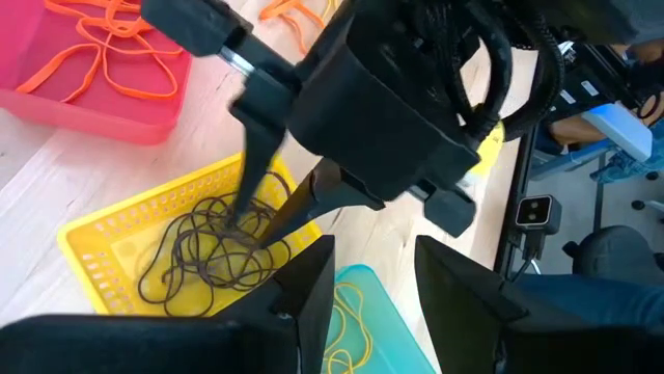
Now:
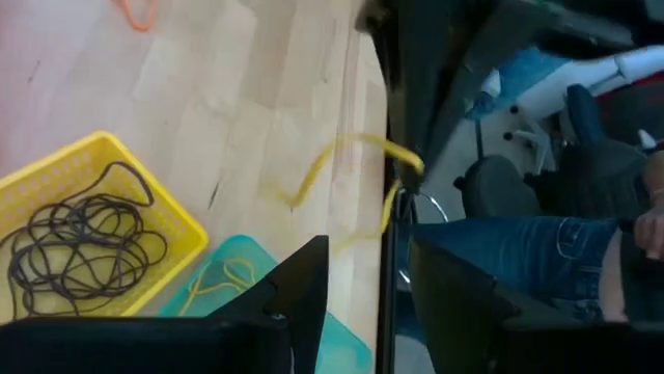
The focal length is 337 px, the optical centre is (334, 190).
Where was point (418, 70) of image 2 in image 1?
moved
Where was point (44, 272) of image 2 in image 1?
[194, 255]
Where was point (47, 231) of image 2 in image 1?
[204, 220]
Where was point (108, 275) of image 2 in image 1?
[239, 271]
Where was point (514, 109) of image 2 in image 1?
[651, 176]
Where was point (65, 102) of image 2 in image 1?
hidden
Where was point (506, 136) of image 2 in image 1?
[636, 205]
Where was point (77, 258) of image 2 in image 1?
[220, 249]
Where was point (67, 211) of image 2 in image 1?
[222, 206]
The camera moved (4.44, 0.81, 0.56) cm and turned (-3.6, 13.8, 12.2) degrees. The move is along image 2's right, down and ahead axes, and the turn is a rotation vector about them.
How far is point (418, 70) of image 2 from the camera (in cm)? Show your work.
Same point in image 1: it moved, so can't triangulate
Estimated depth ≈ 12.7 cm
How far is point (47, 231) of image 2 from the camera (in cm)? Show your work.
Same point in image 1: (204, 220)
Lens distortion: small
Without the rotation = (204, 220) rotated by (3.6, -13.8, -12.2) degrees = (110, 241)
Disparity in x = 110 − 47 = 63 px
Pixels from centre = 110 − 334 = -224 px
Depth = (focal length × move right − pixels from centre × move ahead) ÷ disparity = (337 × 4.44 − (-224) × 0.56) ÷ 63 = (1496.28 − (-125.44)) ÷ 63 = 1621.72 ÷ 63 = 25.7 cm
